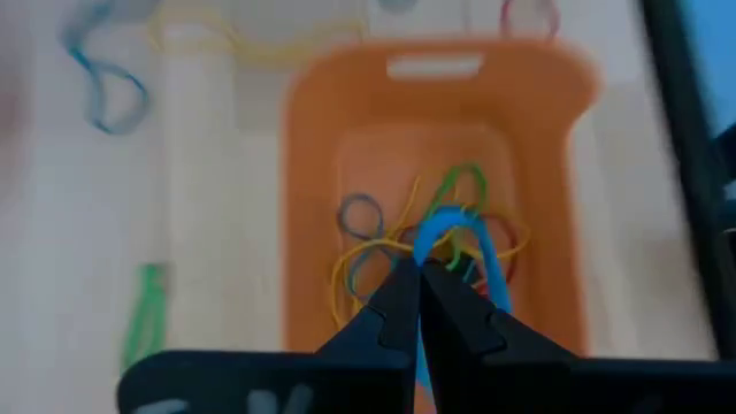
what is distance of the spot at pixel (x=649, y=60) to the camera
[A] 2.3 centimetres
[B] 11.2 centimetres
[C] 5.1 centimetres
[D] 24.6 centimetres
D
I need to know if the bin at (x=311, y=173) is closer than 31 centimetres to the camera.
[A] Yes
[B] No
A
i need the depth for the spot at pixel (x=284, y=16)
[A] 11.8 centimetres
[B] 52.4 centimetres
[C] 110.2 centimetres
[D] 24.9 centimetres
D
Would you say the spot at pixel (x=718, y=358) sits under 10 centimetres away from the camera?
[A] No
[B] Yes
A
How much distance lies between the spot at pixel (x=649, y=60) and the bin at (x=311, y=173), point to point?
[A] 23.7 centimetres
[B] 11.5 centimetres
A
